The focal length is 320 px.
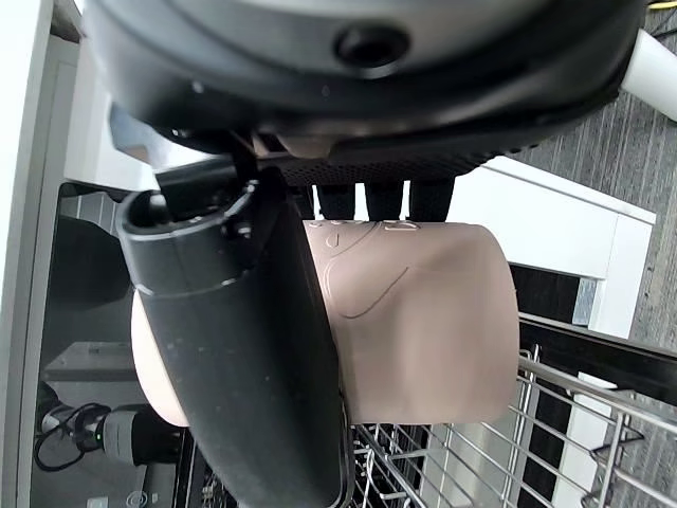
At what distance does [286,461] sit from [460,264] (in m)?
0.071

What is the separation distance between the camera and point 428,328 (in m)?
0.093

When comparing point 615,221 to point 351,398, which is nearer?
point 351,398

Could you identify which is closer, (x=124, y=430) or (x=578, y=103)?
(x=578, y=103)

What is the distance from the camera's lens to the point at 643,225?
1.528 ft

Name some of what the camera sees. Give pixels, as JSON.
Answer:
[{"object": "cup", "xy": [422, 316]}]

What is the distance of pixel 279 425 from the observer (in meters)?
0.070

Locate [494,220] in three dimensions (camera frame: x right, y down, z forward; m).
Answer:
(0.181, -0.050, 0.370)

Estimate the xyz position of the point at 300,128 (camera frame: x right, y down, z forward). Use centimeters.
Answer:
(-0.6, -2.2, 5.3)

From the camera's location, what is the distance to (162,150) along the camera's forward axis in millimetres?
60

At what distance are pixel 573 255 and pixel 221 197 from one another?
1.598ft

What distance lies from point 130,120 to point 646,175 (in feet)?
2.353

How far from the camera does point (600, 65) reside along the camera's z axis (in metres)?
0.048

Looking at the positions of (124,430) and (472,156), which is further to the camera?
(124,430)

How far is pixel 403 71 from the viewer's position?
0.045 m

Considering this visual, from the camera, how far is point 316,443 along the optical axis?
76mm

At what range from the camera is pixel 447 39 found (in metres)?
0.042

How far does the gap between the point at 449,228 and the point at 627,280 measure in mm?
528
